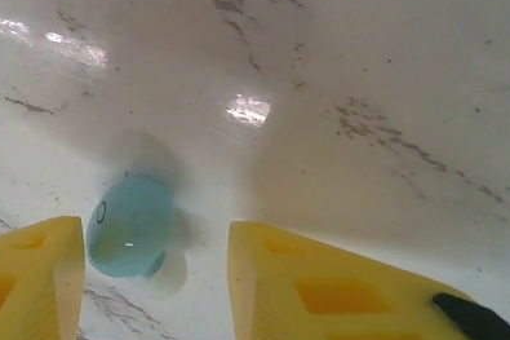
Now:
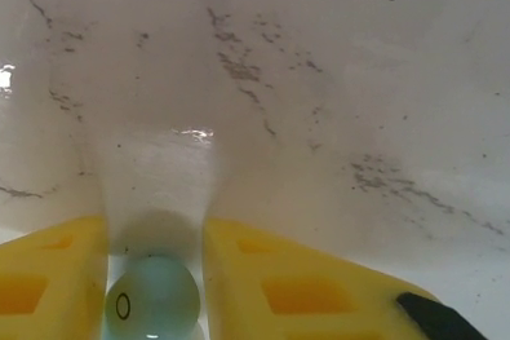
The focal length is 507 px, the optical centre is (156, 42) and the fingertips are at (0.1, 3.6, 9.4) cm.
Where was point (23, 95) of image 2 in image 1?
[36, 14]
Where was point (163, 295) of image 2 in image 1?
[143, 212]
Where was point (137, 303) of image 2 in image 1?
[116, 211]
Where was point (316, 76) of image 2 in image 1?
[297, 11]
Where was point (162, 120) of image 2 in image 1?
[154, 47]
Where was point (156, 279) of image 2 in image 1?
[139, 197]
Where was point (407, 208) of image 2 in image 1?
[395, 161]
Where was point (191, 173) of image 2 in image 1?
[182, 103]
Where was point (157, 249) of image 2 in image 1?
[147, 171]
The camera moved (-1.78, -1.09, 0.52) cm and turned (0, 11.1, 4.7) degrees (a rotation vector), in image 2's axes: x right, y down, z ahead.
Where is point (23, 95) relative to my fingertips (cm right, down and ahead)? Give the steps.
Match in image 1: (36, 14)
Lens distortion: small
With the camera's turn undone = (36, 14) rotated by (0, -11.1, -4.7) degrees = (-76, 27)
Disparity in x = -76 - 23 = -99 px
Pixels from centre = -76 - 156 = -232 px
Depth = (focal length * move right - pixels from centre * move ahead) / disparity = (507 * (-1.78) - (-232) * 0.52) / (-99) = (-902.46 - (-120.64)) / (-99) = -781.82 / (-99) = 7.9 cm
Right of the camera = (x - centre x) * depth / focal length = (23 - 156) * 7.9 / 507 = -2.1 cm
Down from the camera = (y - centre y) * depth / focal length = (95 - 42) * 7.9 / 507 = 0.8 cm
From the fingertips = (right, down, depth) - fingertips = (-2.1, 0.8, 7.9) - (0.1, 3.6, 9.4) = (-2.2, -2.8, -1.5) cm
Between the fingers? no
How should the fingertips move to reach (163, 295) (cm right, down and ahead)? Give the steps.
Match in image 1: (143, 212)
Lens distortion: small
With the camera's turn undone = (143, 212) rotated by (0, -11.1, -4.7) degrees = (58, 220)
Disparity in x = 58 - 163 = -105 px
Pixels from centre = 58 - 156 = -98 px
Depth = (focal length * move right - pixels from centre * move ahead) / disparity = (507 * (-1.78) - (-98) * 0.52) / (-105) = (-902.46 - (-50.96)) / (-105) = -851.5 / (-105) = 8.1 cm
Right of the camera = (x - centre x) * depth / focal length = (163 - 156) * 8.1 / 507 = 0.1 cm
Down from the camera = (y - centre y) * depth / focal length = (295 - 42) * 8.1 / 507 = 4.0 cm
From the fingertips = (right, down, depth) - fingertips = (0.1, 4.0, 8.1) - (0.1, 3.6, 9.4) = (0.0, 0.4, -1.3) cm
Between the fingers? yes
